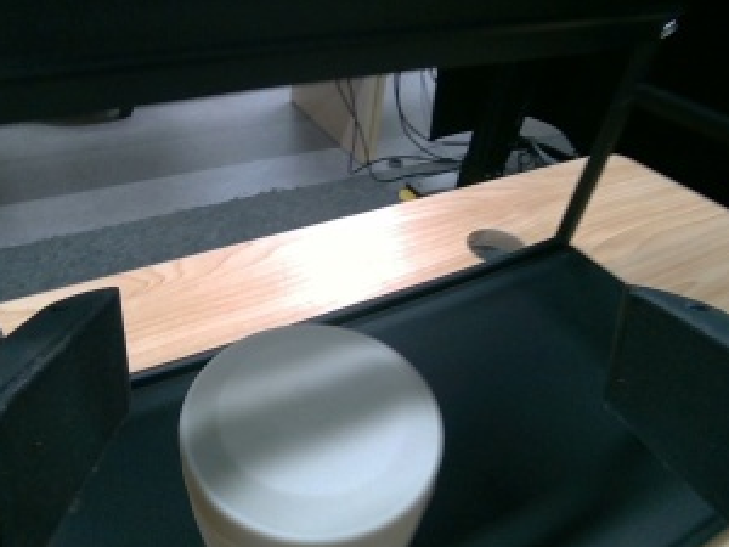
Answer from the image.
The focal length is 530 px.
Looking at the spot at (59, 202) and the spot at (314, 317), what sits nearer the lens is the spot at (314, 317).
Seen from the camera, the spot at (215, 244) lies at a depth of 1.49 metres.
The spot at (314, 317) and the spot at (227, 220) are 1.35 metres apart.
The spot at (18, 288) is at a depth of 1.25 metres.
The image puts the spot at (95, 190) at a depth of 1.63 metres.
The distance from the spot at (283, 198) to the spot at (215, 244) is 0.33 metres.
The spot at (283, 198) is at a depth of 1.72 metres.
